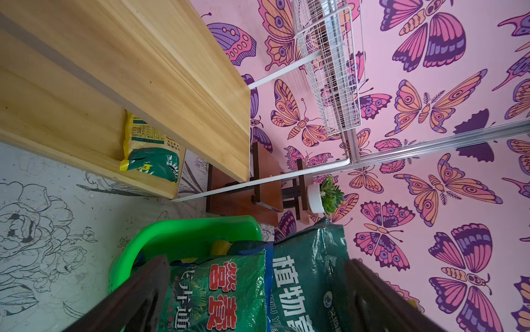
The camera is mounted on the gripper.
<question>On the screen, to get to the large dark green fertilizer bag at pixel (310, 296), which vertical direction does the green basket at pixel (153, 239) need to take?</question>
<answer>Down.</answer>
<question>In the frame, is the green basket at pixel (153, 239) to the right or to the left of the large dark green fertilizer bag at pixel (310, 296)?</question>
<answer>Left.</answer>
